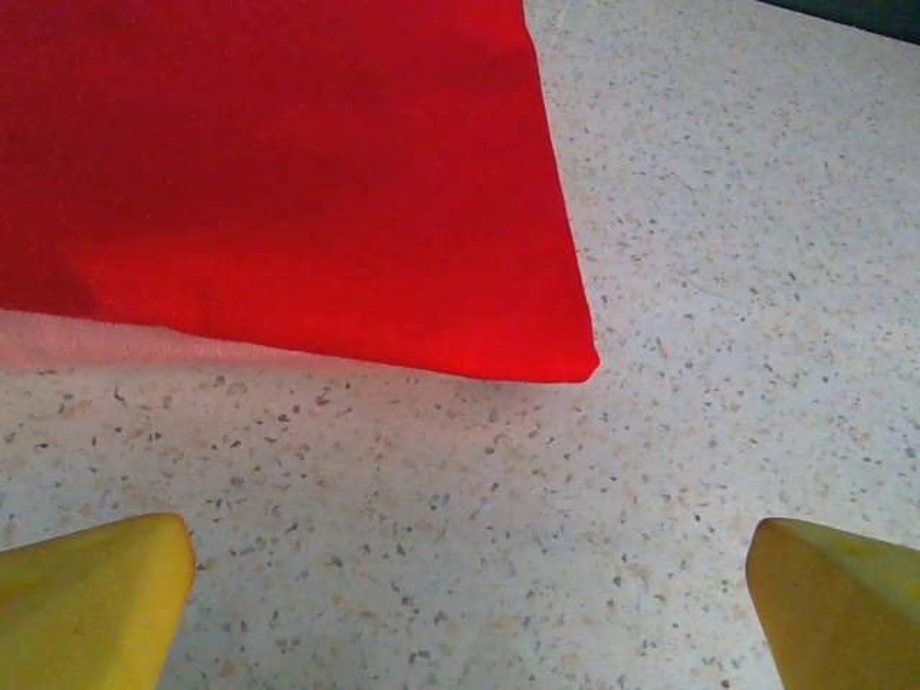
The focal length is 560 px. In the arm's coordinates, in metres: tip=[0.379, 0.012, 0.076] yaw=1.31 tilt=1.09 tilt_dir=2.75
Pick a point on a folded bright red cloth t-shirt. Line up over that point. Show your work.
Folded bright red cloth t-shirt: pixel (286, 171)
Going straight down, the gripper lands at: (408, 611)
Error right in the picture ≈ -0.050 m
Error up in the picture ≈ 0.110 m
Picture right, in the arm's axes = (cos(yaw), sin(yaw)) = (cos(1.31), sin(1.31)) = (0.258, 0.966)
Picture up, in the arm's axes = (-sin(yaw), cos(yaw)) = (-0.966, 0.258)
Move = error right * picture right + error up * picture up = -0.050 * (0.258, 0.966) + 0.110 * (-0.966, 0.258) = (-0.119, -0.020) m
Goal = tip + move = (0.379, 0.012) + (-0.119, -0.020) = (0.260, -0.008) m
Length of the move = sqrt((-0.119)^2 + (-0.020)^2) = 0.121 m
Lined up before moving (within 0.02 m)? 0.121 >= 0.02, so no
